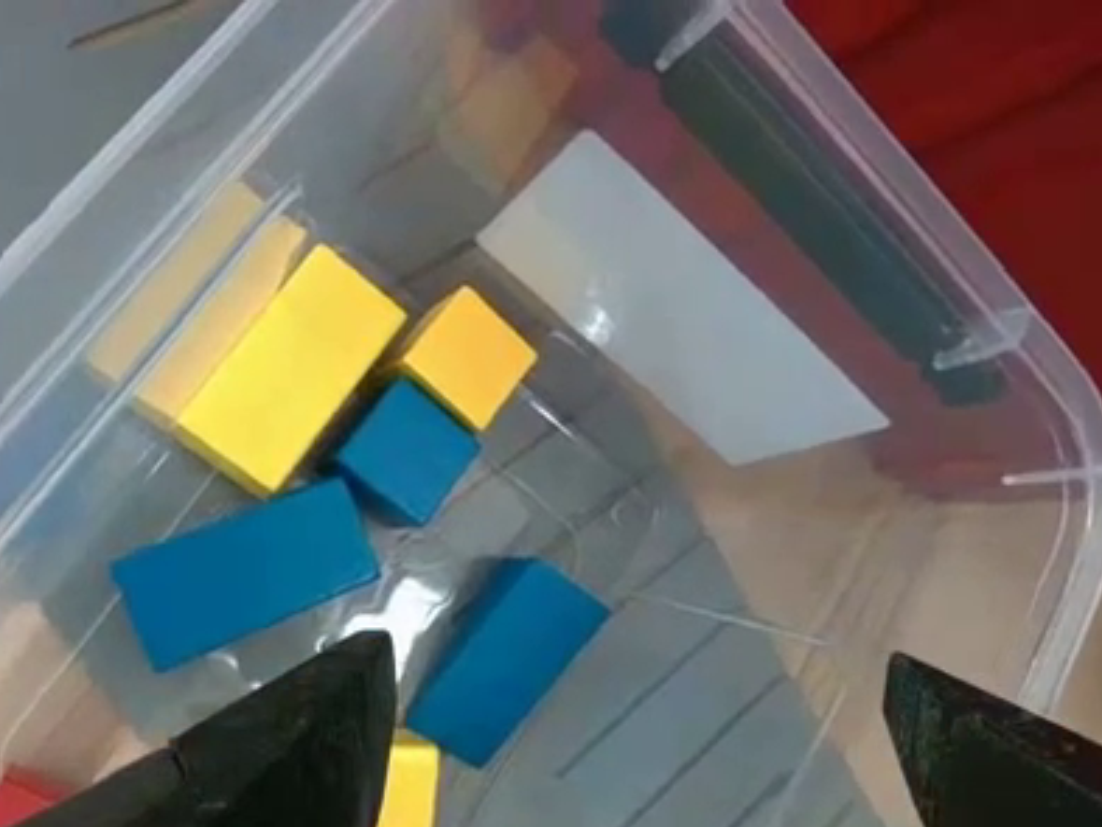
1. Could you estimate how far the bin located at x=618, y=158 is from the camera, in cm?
The distance between the lens and the bin located at x=618, y=158 is 21 cm.
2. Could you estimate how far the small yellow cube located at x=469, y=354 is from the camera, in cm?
The camera is separated from the small yellow cube located at x=469, y=354 by 27 cm.
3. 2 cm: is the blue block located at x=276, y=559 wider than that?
Yes.
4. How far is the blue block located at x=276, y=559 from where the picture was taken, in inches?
The camera is separated from the blue block located at x=276, y=559 by 10 in.
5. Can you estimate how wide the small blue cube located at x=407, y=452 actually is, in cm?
In reality, the small blue cube located at x=407, y=452 is 3 cm wide.
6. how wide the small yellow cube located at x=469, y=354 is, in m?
Measured across, the small yellow cube located at x=469, y=354 comes to 0.03 m.
